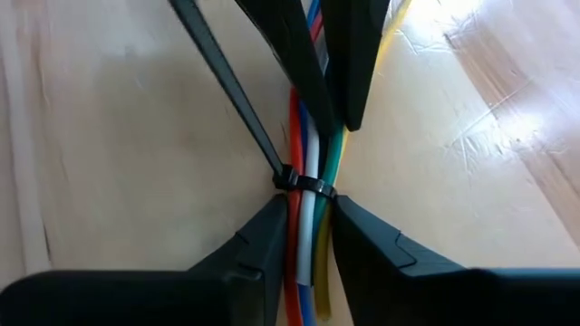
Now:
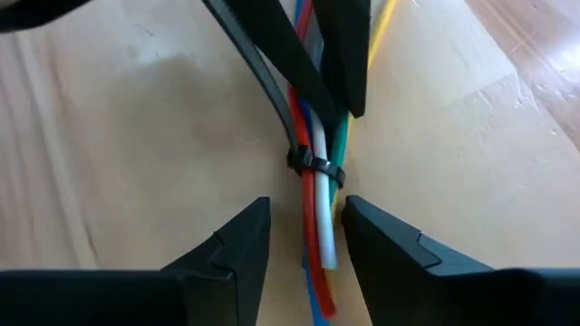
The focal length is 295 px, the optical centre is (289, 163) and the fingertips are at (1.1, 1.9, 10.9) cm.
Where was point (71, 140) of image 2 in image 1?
[41, 132]
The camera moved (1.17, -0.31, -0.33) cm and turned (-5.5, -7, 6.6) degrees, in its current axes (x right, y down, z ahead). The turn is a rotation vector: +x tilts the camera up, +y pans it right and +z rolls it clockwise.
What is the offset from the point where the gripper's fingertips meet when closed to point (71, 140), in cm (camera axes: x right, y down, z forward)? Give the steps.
Same point in image 1: (41, 132)
Lens distortion: small
With the camera's turn undone = (41, 132) rotated by (5.5, 7, -6.6) degrees = (92, 132)
Disparity in x = 92 - 71 = 21 px
Pixels from centre = 92 - 289 = -197 px
Depth = (focal length * move right - pixels from centre * move ahead) / disparity = (295 * 1.17 - (-197) * (-0.33)) / 21 = (345.15 - 65.01) / 21 = 280.14 / 21 = 13.3 cm
Right of the camera ~ -10.0 cm
Down from the camera ~ -1.1 cm
Offset = (right, down, depth) - fingertips = (-10.0, -1.1, 13.3) - (1.1, 1.9, 10.9) = (-11.1, -3.0, 2.4) cm
Would the fingertips close on that exact spot? no
